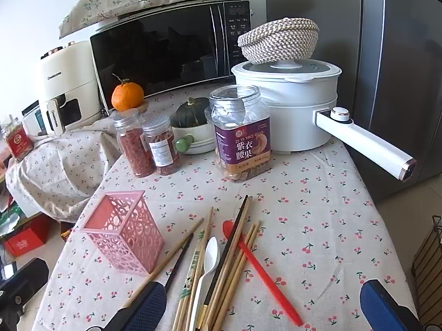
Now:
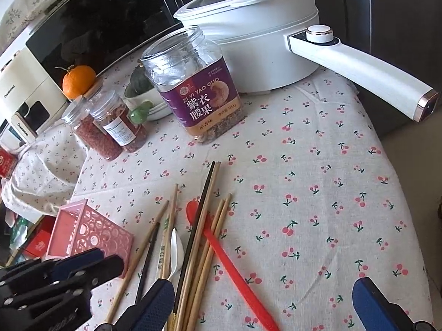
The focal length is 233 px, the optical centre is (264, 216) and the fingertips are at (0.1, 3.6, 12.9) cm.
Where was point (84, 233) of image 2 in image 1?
[134, 217]
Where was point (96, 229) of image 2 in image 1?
[142, 220]
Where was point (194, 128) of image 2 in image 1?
[234, 166]
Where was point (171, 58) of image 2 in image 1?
[237, 105]
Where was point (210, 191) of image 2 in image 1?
[244, 216]
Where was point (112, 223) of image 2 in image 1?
[153, 221]
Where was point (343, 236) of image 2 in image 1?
[347, 256]
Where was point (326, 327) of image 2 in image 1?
[338, 317]
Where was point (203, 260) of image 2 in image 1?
[236, 265]
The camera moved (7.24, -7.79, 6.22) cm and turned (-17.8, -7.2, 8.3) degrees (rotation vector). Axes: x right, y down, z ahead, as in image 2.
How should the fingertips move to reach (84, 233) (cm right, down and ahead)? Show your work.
Match in image 1: (134, 217)
Lens distortion: too large to triangulate
Estimated depth ≈ 20.6 cm
Right of the camera ≈ -20.7 cm
Down from the camera ≈ 1.9 cm
From the fingertips = (right, down, depth) − fingertips = (-20.7, 1.9, 20.6) − (0.1, 3.6, 12.9) = (-20.8, -1.7, 7.7) cm
Between the fingers? no
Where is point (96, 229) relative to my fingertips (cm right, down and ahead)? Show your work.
Match in image 1: (142, 220)
Lens distortion: too large to triangulate
Estimated depth ≈ 22.5 cm
Right of the camera ≈ -20.3 cm
Down from the camera ≈ 1.6 cm
From the fingertips = (right, down, depth) − fingertips = (-20.3, 1.6, 22.5) − (0.1, 3.6, 12.9) = (-20.4, -2.0, 9.6) cm
Between the fingers? no
